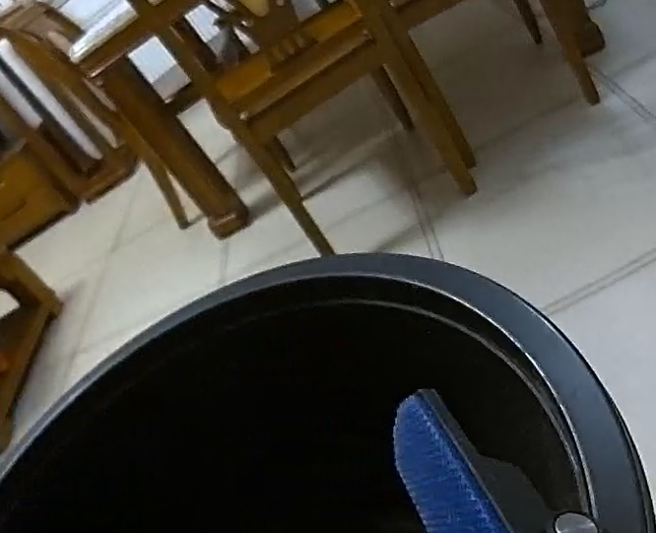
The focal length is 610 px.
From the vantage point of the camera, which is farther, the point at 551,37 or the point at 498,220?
the point at 551,37

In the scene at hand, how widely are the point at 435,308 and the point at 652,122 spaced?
1.373 meters

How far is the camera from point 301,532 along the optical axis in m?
0.317

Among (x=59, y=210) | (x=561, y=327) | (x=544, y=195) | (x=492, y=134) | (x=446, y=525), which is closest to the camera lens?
(x=446, y=525)

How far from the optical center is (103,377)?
26.3cm

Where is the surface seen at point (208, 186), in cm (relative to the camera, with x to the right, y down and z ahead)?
(-37.7, -25.4, 190.5)

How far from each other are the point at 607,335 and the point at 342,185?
1020 mm

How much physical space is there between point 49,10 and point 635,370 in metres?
2.239

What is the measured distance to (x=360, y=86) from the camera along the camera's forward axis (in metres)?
2.283

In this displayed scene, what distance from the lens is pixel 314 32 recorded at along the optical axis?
4.209ft

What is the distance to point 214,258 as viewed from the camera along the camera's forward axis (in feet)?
6.360

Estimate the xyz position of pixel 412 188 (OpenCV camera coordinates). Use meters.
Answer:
(0.231, -0.206, 1.636)

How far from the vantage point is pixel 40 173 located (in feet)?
9.950

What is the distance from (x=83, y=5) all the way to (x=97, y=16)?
0.104 metres

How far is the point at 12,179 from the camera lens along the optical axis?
3.018 metres

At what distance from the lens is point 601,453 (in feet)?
0.454

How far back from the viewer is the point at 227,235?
1.998 metres

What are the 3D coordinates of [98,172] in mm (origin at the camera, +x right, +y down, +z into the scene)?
(-1251, -521, 3175)

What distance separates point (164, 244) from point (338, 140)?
0.749 m

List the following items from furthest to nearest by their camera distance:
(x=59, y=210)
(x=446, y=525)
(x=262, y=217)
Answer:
(x=59, y=210) > (x=262, y=217) > (x=446, y=525)

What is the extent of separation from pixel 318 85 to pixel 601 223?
67.7 centimetres

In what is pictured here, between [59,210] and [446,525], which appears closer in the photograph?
[446,525]

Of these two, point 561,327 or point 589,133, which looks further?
point 589,133
